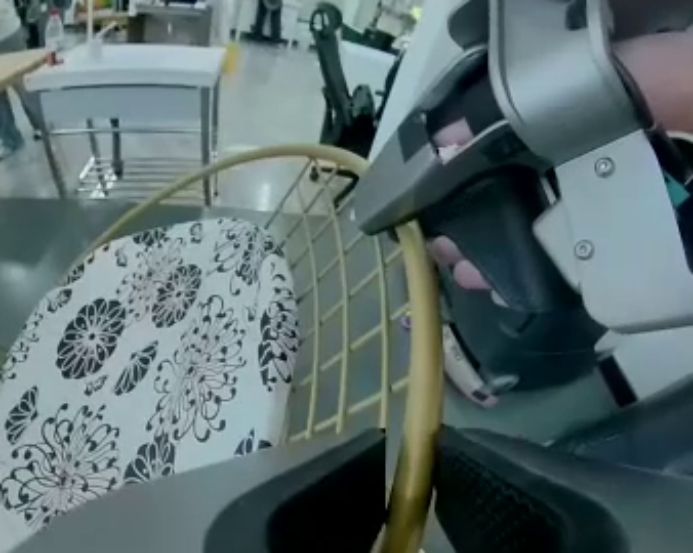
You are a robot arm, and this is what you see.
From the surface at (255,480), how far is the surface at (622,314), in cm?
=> ~12 cm.
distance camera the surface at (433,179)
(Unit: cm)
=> ~12 cm.
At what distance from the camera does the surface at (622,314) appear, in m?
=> ~0.08 m.
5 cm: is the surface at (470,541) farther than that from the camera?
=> Yes.
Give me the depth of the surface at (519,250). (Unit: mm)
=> ~128 mm.
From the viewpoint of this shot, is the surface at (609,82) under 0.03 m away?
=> No.
